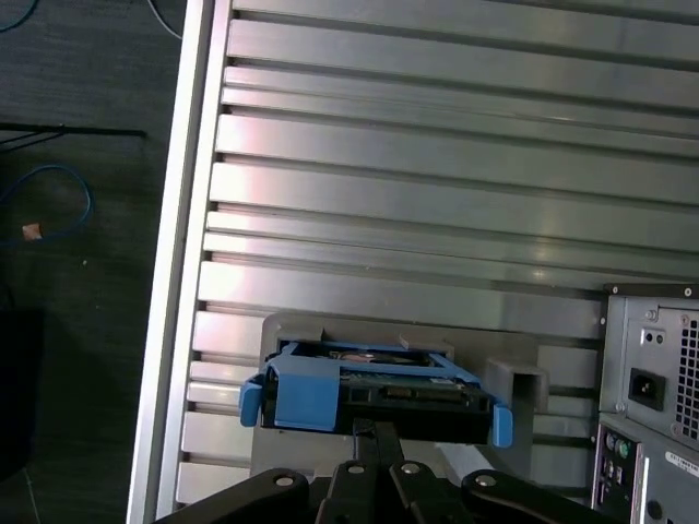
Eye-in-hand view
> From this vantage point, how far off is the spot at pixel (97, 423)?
About 115.0 centimeters.
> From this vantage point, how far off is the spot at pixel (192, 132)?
About 34.9 centimeters.
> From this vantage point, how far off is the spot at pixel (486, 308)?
About 34.7 centimeters.
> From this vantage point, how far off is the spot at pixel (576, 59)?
About 35.6 centimeters.
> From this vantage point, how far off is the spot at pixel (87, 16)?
About 120.0 centimeters.
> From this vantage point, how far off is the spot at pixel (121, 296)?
About 116.6 centimeters.
